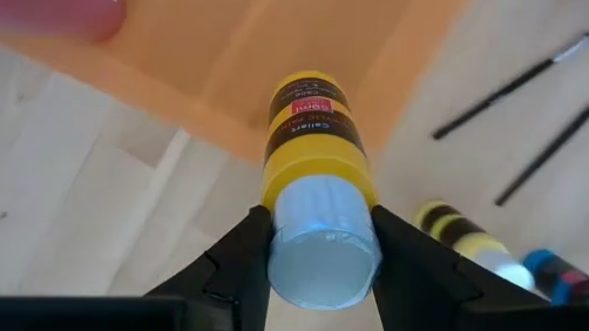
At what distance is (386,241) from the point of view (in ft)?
0.286

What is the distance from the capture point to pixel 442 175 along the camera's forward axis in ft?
1.012

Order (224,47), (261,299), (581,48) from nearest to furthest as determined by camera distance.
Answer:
(261,299), (224,47), (581,48)

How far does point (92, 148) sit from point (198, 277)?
0.251 metres

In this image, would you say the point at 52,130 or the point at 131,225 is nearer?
the point at 52,130

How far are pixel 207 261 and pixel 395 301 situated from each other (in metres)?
0.042

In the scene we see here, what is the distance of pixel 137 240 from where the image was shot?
0.297 metres

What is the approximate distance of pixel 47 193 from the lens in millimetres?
280

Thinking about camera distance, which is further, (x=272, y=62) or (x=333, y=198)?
(x=272, y=62)

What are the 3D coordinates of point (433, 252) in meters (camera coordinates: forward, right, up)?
(0.077, 0.028, -0.017)

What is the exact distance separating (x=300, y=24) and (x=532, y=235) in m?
0.264

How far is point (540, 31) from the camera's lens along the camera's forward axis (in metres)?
0.285

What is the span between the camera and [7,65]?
0.831 ft

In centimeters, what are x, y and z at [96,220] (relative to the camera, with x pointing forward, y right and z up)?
(28.9, -15.4, -4.2)

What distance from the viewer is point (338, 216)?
0.089 metres

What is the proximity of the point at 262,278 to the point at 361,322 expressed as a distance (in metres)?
0.288

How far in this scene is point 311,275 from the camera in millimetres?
90

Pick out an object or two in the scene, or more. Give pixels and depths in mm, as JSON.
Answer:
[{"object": "yellow paint bottle", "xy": [313, 148], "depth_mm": 109}]
